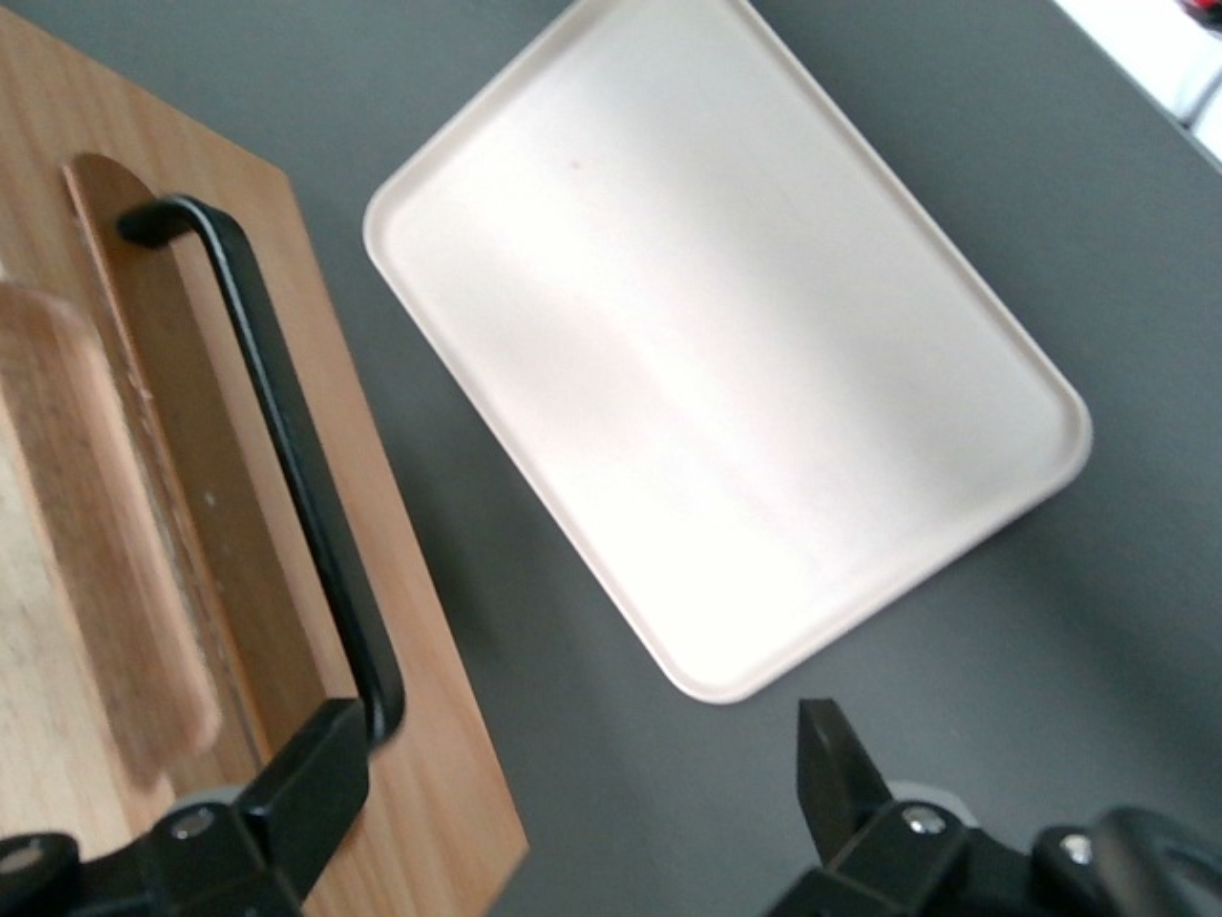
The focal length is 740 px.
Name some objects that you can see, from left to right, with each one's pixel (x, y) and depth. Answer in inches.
wooden box with handle: [201, 512], 7.9 in
white plastic tray: [760, 392], 17.1 in

